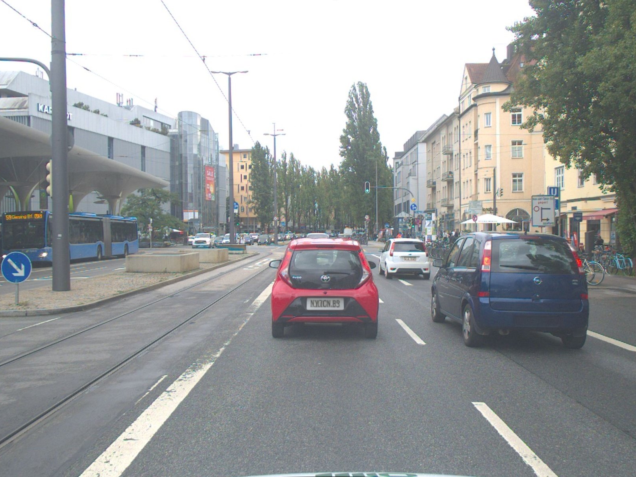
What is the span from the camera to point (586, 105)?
27071 mm

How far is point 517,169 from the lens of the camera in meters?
77.0

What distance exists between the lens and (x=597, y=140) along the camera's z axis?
84.9 feet

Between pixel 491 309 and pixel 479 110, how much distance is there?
245 ft

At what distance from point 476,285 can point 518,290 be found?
0.59 m

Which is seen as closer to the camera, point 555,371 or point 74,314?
point 555,371

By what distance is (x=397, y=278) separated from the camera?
23.5m

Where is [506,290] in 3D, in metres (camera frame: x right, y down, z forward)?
(2.44, 0.64, 8.28)

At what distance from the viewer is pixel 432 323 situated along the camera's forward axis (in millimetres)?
11359

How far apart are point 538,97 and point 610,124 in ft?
15.7

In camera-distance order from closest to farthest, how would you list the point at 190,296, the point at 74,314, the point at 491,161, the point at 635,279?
the point at 74,314, the point at 190,296, the point at 635,279, the point at 491,161

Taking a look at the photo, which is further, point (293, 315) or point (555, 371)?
point (293, 315)

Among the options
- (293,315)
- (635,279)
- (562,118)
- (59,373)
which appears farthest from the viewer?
(562,118)

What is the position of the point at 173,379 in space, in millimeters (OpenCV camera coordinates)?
(-1508, 1409, 6773)

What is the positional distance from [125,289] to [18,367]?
31.7 feet

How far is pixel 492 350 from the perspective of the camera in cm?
865

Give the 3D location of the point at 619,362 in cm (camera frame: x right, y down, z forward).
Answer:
(376, 148, 793)

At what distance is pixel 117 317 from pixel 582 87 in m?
22.4

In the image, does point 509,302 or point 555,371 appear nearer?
point 555,371

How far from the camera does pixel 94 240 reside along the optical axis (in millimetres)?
42778

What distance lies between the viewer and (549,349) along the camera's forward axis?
867cm

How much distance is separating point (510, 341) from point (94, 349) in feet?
19.3

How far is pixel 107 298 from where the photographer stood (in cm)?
1448
